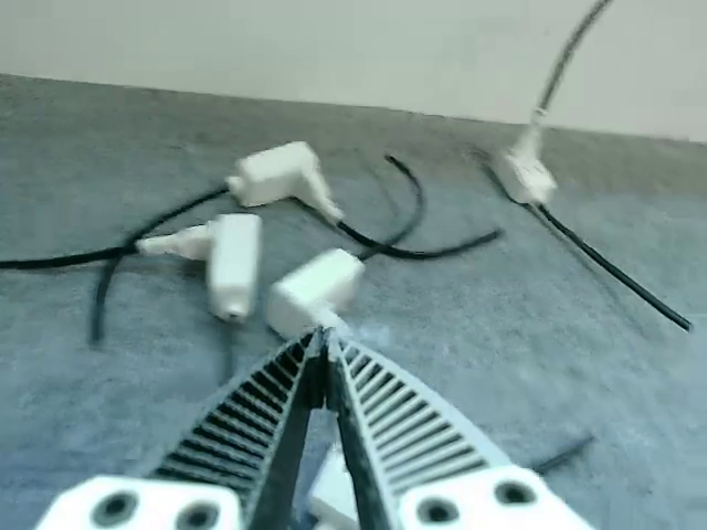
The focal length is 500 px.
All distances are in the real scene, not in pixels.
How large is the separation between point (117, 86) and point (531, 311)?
344 millimetres

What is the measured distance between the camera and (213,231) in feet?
0.822

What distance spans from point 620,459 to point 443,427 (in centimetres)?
19.3

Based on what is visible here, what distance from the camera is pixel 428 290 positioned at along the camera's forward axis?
0.292 metres

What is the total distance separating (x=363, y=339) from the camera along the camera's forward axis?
256mm

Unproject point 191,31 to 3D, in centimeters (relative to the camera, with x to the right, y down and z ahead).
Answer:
(-12.3, -17.9, 38.2)

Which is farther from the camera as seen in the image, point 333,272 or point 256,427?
point 333,272

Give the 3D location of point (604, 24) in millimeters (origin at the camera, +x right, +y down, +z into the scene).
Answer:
(225, -216, 447)

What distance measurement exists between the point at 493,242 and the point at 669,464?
0.161 m

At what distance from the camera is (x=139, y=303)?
0.243 m

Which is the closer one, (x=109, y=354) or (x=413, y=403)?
(x=413, y=403)

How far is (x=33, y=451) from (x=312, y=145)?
273mm

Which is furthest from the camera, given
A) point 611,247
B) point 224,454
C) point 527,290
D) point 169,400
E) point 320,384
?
point 611,247

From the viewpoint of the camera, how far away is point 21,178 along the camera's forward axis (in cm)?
28.8

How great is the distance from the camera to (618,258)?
1.206 feet

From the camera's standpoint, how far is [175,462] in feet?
0.275

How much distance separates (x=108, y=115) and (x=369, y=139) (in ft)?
0.641

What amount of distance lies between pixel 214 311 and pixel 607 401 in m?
0.206

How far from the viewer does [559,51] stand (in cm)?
45.9

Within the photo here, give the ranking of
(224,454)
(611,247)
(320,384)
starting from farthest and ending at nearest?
(611,247) > (320,384) > (224,454)

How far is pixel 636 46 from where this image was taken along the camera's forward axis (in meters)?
0.471

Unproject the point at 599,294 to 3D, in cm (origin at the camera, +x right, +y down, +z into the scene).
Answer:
(15.9, 1.8, 32.4)
